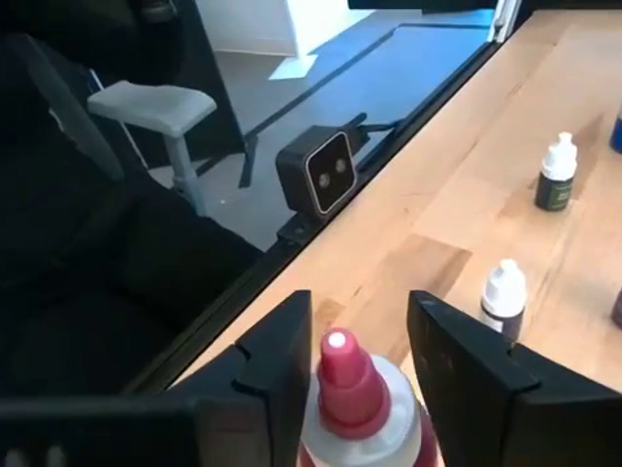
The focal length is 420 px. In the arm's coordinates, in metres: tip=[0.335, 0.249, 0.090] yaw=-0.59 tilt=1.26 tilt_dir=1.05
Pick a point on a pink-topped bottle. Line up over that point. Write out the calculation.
Pink-topped bottle: pixel (341, 384)
Where the gripper would land: below the image
Error right in the image ≈ -0.005 m
Error up in the image ≈ -0.026 m, ignoring height (the point only appears above the landing spot because of the viewpoint)
Image right, in the arm's axes = (cos(yaw), sin(yaw)) = (cos(-0.59), sin(-0.59)) = (0.831, -0.556)
Image up, in the arm's axes = (-sin(yaw), cos(yaw)) = (0.556, 0.831)
Move = error right × image right + error up × image up = -0.005 × (0.831, -0.556) + (-0.026) × (0.556, 0.831) = (-0.019, -0.019) m
New position = tip + move = (0.335, 0.249) + (-0.019, -0.019) = (0.316, 0.230) m
Distance to move = √((-0.019)² + (-0.019)²) = 0.027 m
Lined up already (within 0.02 m)? 0.027 ≥ 0.02, so no
